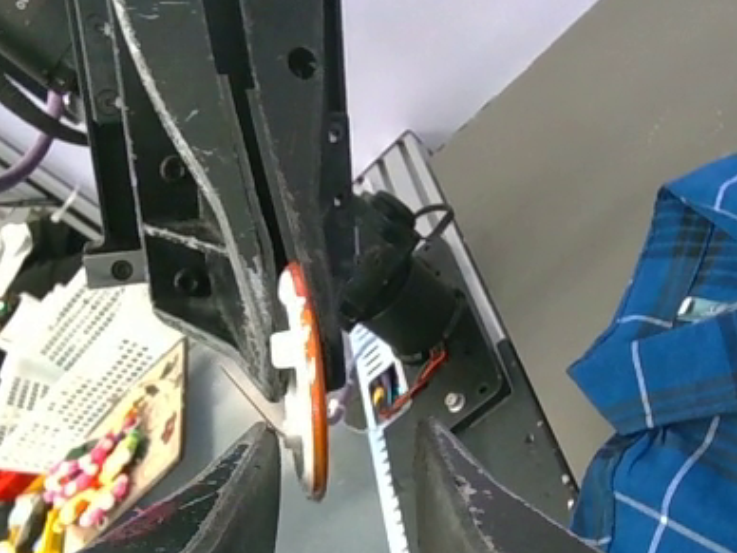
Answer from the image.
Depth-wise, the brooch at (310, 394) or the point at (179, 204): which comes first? The brooch at (310, 394).
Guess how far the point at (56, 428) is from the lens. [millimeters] ~889 mm.
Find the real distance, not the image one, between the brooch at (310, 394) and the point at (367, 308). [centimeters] ~37.2 cm.
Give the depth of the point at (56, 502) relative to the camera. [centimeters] ~79.0 cm.
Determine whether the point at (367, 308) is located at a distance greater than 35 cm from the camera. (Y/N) Y.
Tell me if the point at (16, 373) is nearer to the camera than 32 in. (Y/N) N.
